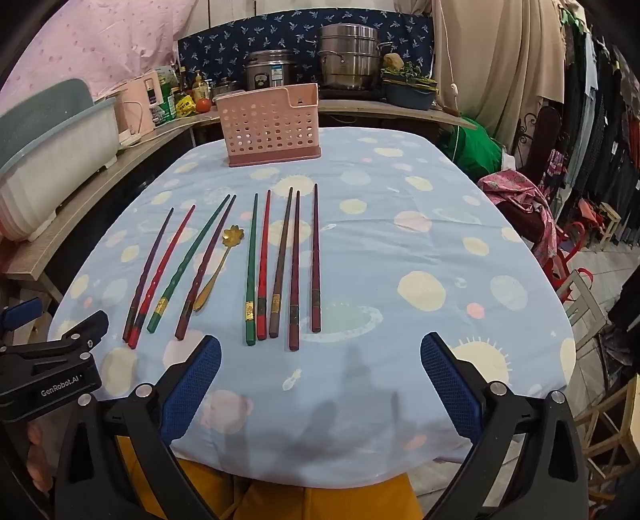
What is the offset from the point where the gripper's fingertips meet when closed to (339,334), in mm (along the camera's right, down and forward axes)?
(13, 16, 63)

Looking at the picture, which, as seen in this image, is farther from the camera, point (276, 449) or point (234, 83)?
point (234, 83)

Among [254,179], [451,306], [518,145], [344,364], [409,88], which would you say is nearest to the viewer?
[344,364]

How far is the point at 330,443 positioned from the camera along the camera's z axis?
5.27 inches

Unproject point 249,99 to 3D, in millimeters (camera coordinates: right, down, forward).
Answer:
(-126, -295, 346)

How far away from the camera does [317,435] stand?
138mm

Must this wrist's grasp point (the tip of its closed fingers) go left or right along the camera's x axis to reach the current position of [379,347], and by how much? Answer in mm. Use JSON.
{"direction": "right", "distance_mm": 44}

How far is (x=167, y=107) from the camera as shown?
2.375ft

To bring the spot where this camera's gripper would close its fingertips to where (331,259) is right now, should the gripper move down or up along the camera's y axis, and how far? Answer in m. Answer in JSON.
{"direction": "up", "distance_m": 0.046}

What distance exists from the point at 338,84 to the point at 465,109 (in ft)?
2.633

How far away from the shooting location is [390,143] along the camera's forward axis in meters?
0.513

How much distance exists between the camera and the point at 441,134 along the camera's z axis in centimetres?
91.2

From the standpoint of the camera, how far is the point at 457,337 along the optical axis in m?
0.181

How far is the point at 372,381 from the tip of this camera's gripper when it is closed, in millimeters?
66

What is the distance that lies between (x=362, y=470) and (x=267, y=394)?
0.086 meters

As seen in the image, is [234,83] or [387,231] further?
[234,83]

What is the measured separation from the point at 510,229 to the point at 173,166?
710 mm

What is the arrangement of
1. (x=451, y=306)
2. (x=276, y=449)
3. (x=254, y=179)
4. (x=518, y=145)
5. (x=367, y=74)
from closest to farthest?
1. (x=276, y=449)
2. (x=451, y=306)
3. (x=254, y=179)
4. (x=367, y=74)
5. (x=518, y=145)

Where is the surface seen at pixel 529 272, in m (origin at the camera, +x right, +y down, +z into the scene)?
(0.253, 0.005, 0.224)

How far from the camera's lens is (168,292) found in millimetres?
223

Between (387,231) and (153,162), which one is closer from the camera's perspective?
(387,231)

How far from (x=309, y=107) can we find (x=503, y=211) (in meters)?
0.968

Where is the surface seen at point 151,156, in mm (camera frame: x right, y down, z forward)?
(-567, -374, 620)

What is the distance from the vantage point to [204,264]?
0.824 ft

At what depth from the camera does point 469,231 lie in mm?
277

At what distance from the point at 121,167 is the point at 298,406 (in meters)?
0.593

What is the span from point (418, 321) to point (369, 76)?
1076 mm
